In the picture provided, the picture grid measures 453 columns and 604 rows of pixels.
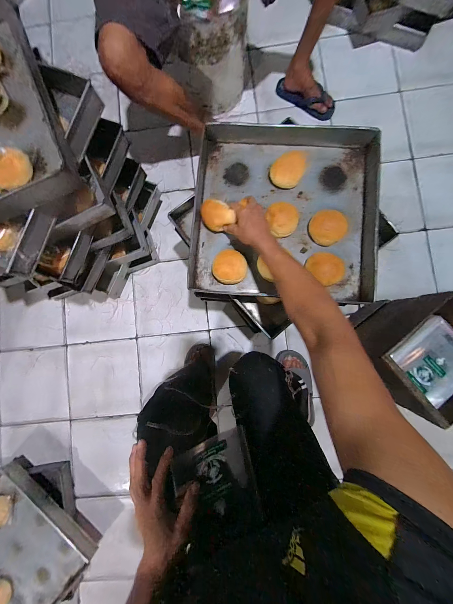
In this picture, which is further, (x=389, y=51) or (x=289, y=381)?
(x=389, y=51)

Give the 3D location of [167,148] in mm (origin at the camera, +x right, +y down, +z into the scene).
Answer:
(-263, -686, 993)

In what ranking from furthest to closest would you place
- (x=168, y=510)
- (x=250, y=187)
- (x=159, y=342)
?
(x=159, y=342)
(x=250, y=187)
(x=168, y=510)

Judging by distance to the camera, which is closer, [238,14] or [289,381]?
[289,381]

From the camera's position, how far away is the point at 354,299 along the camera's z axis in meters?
0.574

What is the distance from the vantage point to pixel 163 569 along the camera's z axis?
1.051ft

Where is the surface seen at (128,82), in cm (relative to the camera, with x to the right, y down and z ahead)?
(-26.9, -60.4, 61.0)

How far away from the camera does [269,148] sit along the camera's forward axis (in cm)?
62.5

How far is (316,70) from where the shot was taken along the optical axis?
0.975 metres

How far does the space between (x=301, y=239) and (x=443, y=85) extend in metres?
1.299

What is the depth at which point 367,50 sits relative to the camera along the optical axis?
0.998m

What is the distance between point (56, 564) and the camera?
811 mm

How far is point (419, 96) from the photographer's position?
1146 millimetres

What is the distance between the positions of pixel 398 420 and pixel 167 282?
2.693ft

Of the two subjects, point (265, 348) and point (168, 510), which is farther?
point (265, 348)

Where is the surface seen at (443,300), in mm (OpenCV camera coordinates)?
(522, -4, 534)

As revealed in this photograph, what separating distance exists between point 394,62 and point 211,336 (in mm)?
1477

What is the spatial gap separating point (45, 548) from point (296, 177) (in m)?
1.523

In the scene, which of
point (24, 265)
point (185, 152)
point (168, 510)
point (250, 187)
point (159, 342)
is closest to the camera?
point (168, 510)

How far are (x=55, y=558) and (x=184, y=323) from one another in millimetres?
966

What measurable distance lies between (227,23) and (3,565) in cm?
200.5

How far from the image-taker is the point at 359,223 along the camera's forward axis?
1.947ft

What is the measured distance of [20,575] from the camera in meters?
0.811
